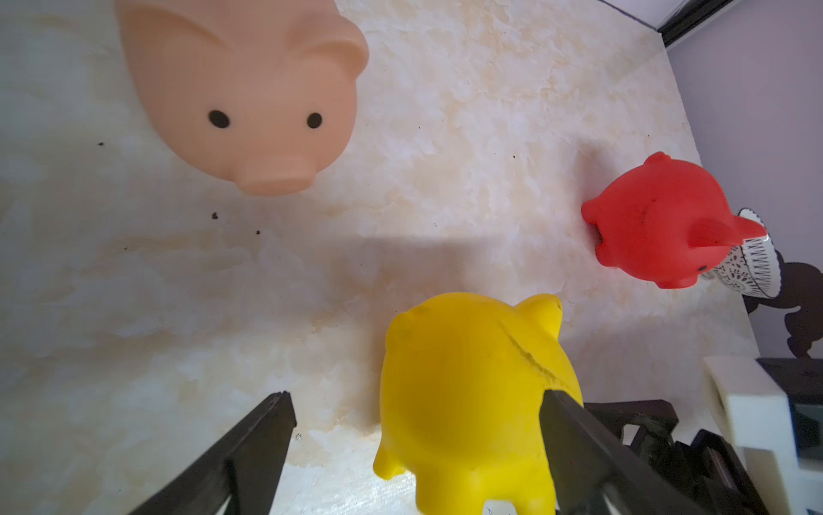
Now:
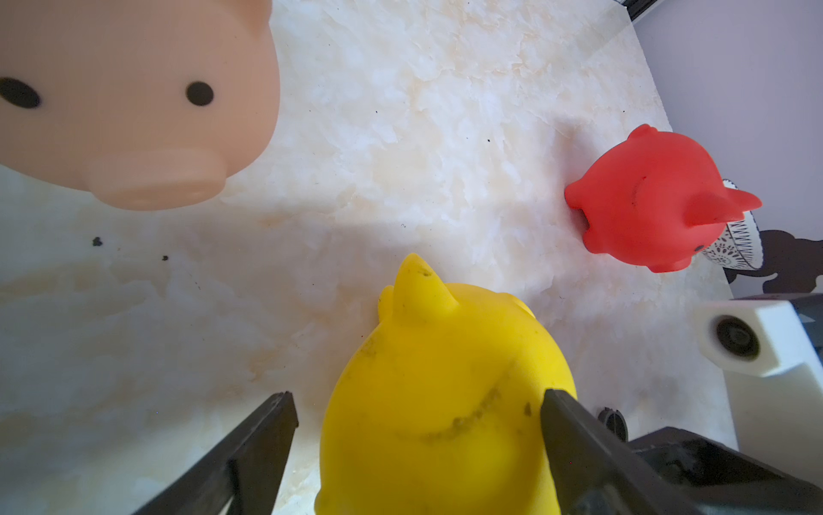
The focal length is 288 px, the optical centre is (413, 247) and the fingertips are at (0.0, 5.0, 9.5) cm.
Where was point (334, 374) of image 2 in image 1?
[373, 338]
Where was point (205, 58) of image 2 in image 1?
[321, 97]
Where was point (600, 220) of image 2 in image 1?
[612, 236]
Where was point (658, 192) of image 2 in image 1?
[666, 214]
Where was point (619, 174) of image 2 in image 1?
[631, 196]
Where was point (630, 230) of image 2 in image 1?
[639, 247]
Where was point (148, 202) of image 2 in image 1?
[264, 191]
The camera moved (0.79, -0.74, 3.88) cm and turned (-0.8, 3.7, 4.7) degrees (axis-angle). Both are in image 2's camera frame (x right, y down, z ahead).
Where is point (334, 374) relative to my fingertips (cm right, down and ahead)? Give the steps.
Match in image 1: (373, 338)
Lens distortion: small
With the camera's turn undone = (373, 338) rotated by (0.8, -3.7, -4.7) degrees = (362, 338)
Disparity in y = 338 - 374 = -36 px
Pixels from centre = 338 - 247 = 91 px
Depth = (focal length * move down - pixels from centre * move ahead) / disparity = (288 * (-0.74) - 91 * 3.88) / (-36) = (-213.12 - 353.08) / (-36) = -566.2 / (-36) = 15.7 cm
Right of the camera ≈ -4.4 cm
Down from the camera ≈ 6.5 cm
From the fingertips = (right, down, depth) - fingertips = (-4.4, 6.5, 15.7) - (0.0, 5.0, 9.5) = (-4.4, 1.5, 6.2) cm
Between the fingers? no
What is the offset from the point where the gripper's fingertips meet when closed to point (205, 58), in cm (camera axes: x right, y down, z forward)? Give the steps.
Match in image 1: (321, 97)
Lens distortion: small
With the camera's turn undone = (321, 97) rotated by (0.8, -3.7, -4.7) degrees = (287, 97)
Disparity in x = 287 - 205 = 82 px
Pixels from centre = 287 - 413 = -126 px
Depth = (focal length * move right - pixels from centre * move ahead) / disparity = (288 * 0.79 - (-126) * 3.88) / 82 = (227.52 - (-488.88)) / 82 = 716.4 / 82 = 8.7 cm
Right of the camera ≈ -6.4 cm
Down from the camera ≈ -5.4 cm
From the fingertips = (right, down, depth) - fingertips = (-6.4, -5.4, 8.7) - (0.0, 5.0, 9.5) = (-6.4, -10.4, -0.8) cm
Between the fingers? no
